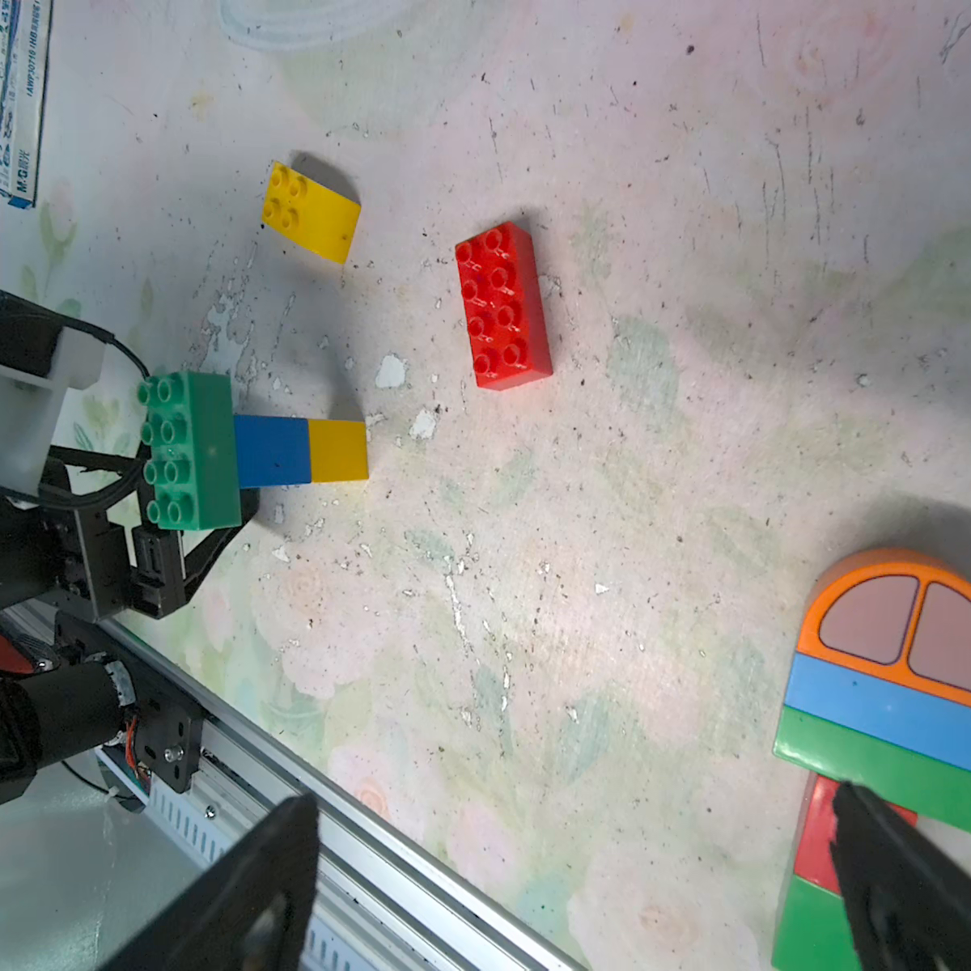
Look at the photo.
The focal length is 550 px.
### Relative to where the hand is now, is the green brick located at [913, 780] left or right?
right

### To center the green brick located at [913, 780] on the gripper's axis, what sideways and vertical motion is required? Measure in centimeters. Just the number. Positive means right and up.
(11.5, -7.0)

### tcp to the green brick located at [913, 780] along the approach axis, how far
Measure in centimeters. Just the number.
6.2

